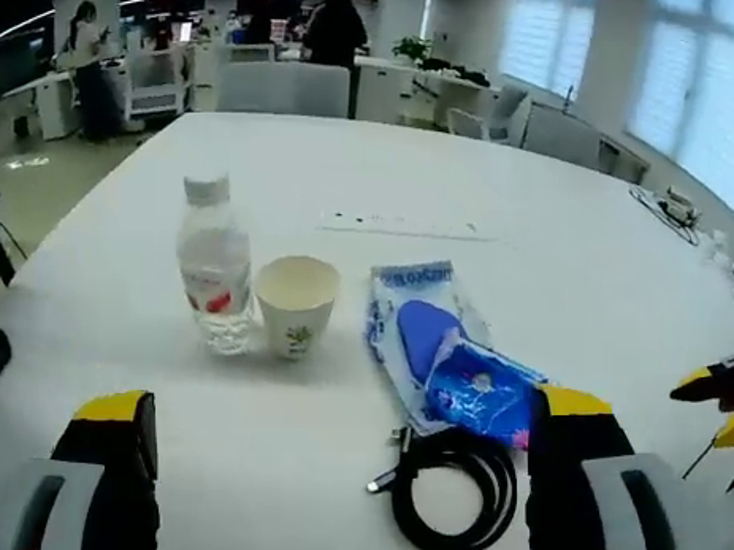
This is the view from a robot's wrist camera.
does the spot at (295, 45) sit closer to the lens than the white table seen at (300, 170) does
Write 1 for yes and 0 for no.
Answer:
0
Who is nearer to the camera, the spot at (458, 92) or the spot at (270, 346)? Tell me briefly.
Answer:
The spot at (270, 346) is nearer.
Can you tell how far the spot at (165, 222) is from the camera? Tell me briefly.
Answer:
0.429 m, roughly.
Answer this for the image: the spot at (192, 376) closer to the camera than the spot at (569, 373)? Write 1 for yes and 0 for no.
Answer:
1
Report the depth value at the spot at (244, 400). Tell me briefly.
Answer:
0.265 m or so.
If I drew a straight line from the spot at (569, 373) to the white table seen at (300, 170), how long would it be? Tell me briefly.
Answer:
About 0.570 m.
